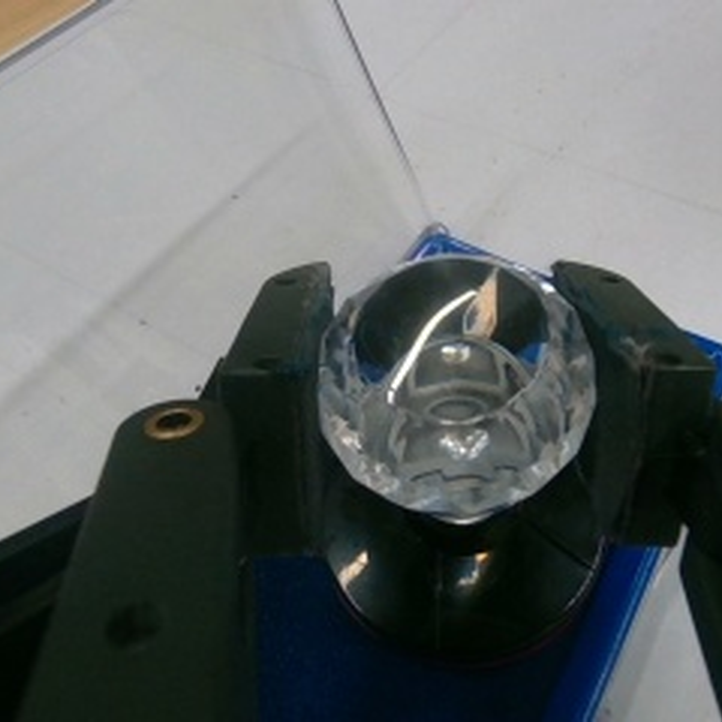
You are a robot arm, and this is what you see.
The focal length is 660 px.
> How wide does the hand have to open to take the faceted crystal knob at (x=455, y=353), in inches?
1.5 inches
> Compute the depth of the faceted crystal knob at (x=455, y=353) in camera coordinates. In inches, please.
3.5 inches
